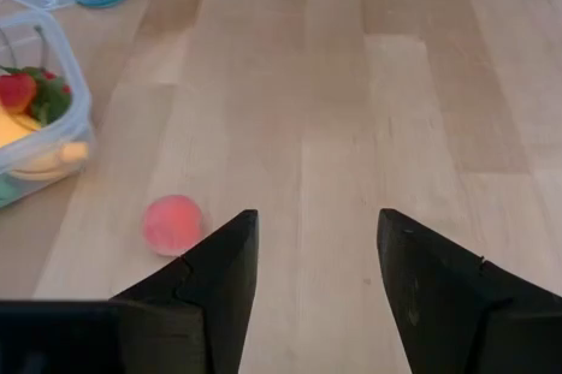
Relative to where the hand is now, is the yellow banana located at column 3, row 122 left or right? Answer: Left, no doubt.
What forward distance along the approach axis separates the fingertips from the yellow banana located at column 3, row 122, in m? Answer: Close to 0.126 meters.
